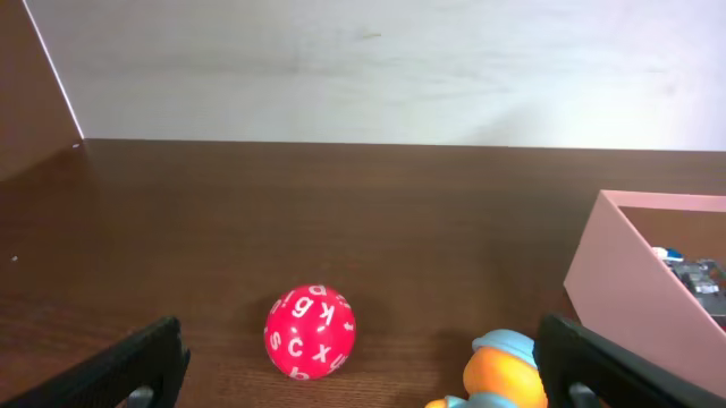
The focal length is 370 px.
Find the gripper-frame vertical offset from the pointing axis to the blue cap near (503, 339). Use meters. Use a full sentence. For the arm to point straight at the blue cap near (503, 339), its up/down shift in the tool frame is 0.110 m down.
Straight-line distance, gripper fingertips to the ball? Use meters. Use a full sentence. The separation between the fingertips and the ball measures 0.154 m.
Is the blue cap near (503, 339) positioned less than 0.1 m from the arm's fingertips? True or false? false
